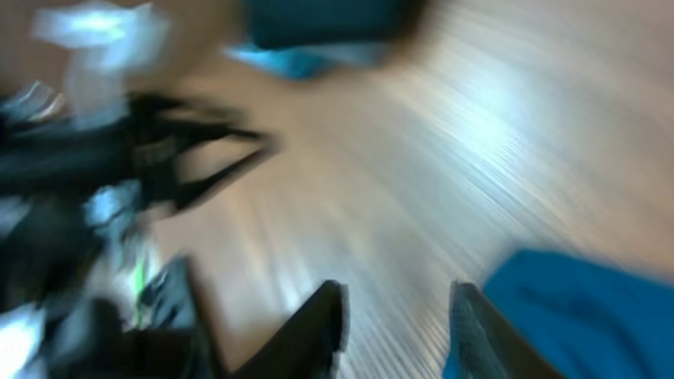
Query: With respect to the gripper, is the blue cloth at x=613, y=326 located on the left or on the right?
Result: right
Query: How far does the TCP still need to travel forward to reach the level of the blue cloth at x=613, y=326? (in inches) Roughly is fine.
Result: 6
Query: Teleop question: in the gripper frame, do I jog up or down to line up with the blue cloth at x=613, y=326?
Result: down
